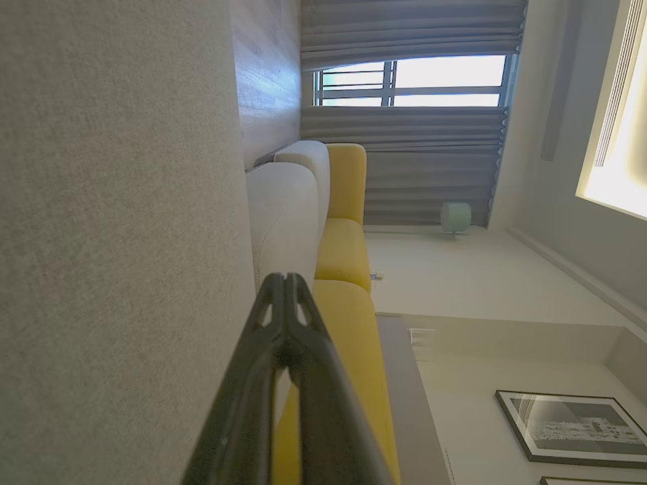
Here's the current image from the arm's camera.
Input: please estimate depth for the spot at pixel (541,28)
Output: About 3.14 m.
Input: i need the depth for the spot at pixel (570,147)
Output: About 2.95 m.
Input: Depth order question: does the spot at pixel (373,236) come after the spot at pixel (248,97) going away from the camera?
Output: Yes.
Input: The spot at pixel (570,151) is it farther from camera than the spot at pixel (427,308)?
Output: Yes.
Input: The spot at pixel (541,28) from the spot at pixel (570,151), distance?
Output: About 1.17 m.
